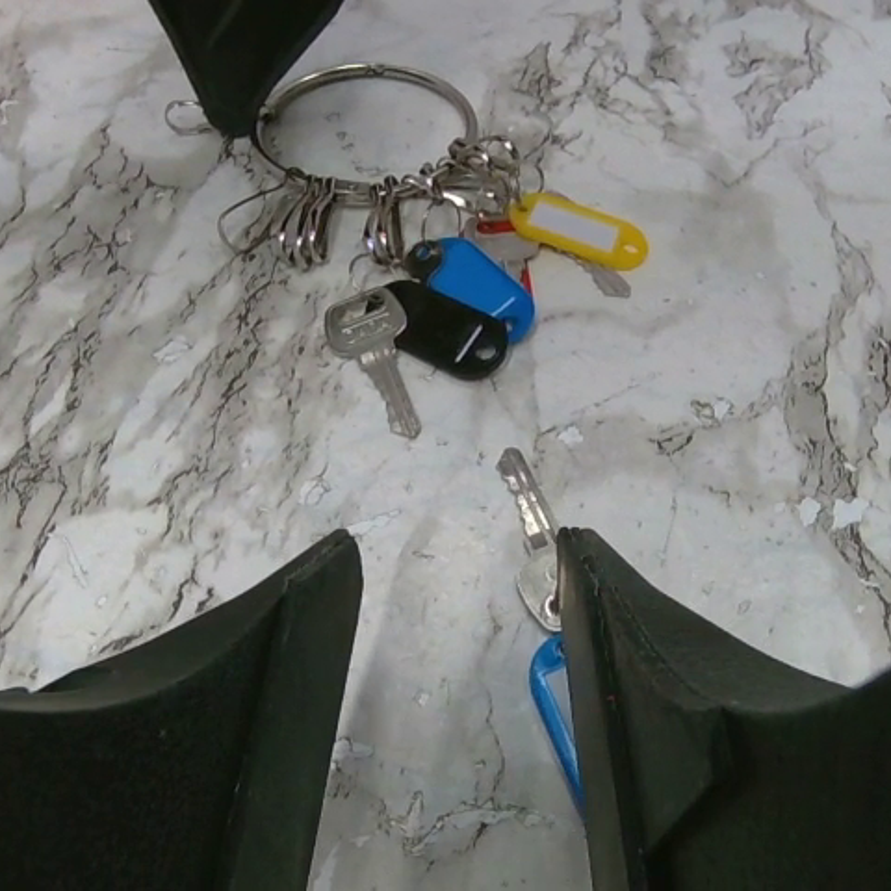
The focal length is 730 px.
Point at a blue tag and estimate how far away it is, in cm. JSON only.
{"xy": [455, 268], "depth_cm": 22.8}
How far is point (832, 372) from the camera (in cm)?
22.1
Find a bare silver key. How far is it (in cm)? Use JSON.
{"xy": [537, 576], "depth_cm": 18.5}
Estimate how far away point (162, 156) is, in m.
0.266
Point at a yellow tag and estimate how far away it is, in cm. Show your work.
Location: (594, 236)
Opposite edges: (512, 206), (646, 255)
Apparent size = √((646 - 512)² + (255 - 206)²) = 143 px
Real size ≈ 4.8 cm
Distance = focal length · real size / apparent size = 730 · 4.8 / 143 = 24.5 cm
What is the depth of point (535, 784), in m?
0.160
